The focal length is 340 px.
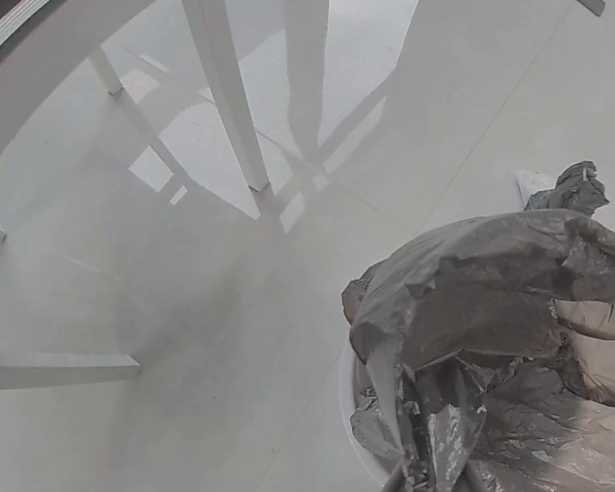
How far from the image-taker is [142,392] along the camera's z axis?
46.9 centimetres

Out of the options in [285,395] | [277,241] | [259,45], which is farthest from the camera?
[259,45]

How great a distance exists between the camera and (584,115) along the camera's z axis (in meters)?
0.593

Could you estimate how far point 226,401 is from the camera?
18.13 inches

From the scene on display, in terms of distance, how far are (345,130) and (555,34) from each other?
26.85 inches

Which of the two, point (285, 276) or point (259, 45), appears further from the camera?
point (259, 45)

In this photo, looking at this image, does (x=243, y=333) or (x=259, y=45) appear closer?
(x=243, y=333)

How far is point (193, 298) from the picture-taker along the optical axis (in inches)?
19.89

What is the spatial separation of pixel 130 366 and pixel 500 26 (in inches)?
39.51

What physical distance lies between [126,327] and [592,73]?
1144mm

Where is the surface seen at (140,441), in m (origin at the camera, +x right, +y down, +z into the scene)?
(-0.255, 0.265, 0.449)

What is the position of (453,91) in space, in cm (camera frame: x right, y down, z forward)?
(26.7, -31.2, 60.5)

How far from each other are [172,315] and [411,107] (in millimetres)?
525

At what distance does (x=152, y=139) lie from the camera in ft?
1.922

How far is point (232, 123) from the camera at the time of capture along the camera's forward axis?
0.392 m

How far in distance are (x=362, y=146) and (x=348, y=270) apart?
0.214m

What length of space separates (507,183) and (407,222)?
21.3 centimetres

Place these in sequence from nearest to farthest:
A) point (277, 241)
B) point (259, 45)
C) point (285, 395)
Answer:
point (285, 395)
point (277, 241)
point (259, 45)

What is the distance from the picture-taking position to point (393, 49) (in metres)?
0.637

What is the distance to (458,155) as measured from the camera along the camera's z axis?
561 mm

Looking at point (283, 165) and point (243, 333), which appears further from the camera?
point (283, 165)

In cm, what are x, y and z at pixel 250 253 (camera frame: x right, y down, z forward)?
(-8.4, 1.1, 52.1)

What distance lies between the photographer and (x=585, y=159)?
55.7cm
